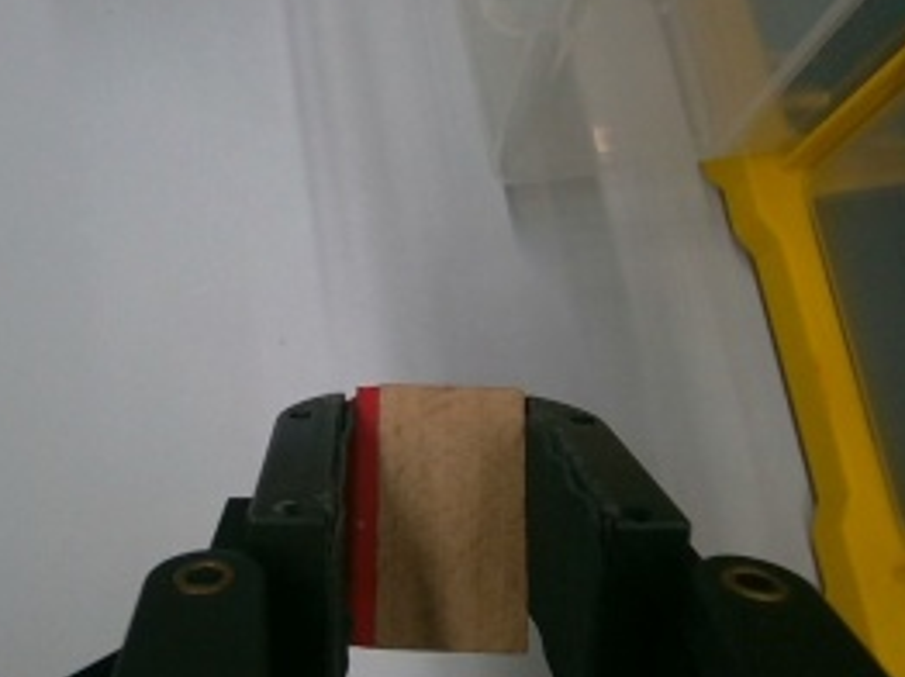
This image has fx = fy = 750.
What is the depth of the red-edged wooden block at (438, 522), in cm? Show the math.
True span ≈ 2.8 cm
Edge pixels: (438, 388), (438, 647)
Span in the image = 647 − 388 = 259 px
Depth = focal length × true span / span in the image = 750 × 2.8 / 259 = 8.1 cm
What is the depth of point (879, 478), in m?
0.205
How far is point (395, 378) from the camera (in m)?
0.232
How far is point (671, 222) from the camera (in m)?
0.247
